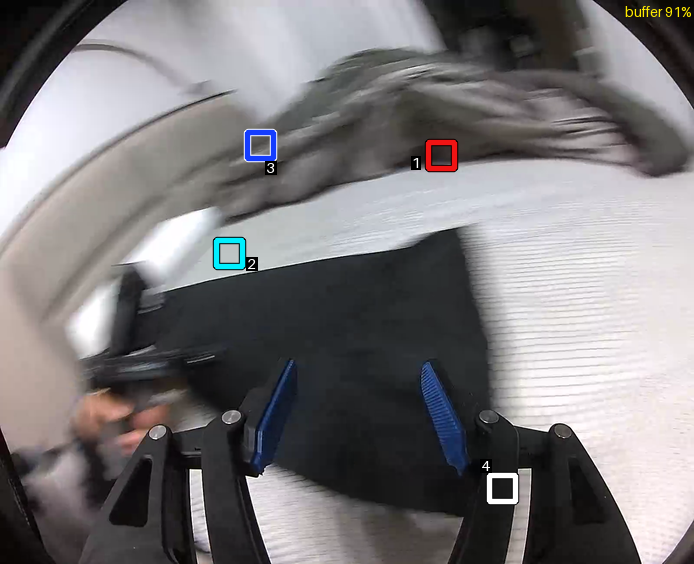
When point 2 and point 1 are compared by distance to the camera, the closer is point 1.
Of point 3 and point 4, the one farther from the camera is point 3.
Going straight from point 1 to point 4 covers 65.7 cm.
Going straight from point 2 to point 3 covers 29.9 cm.
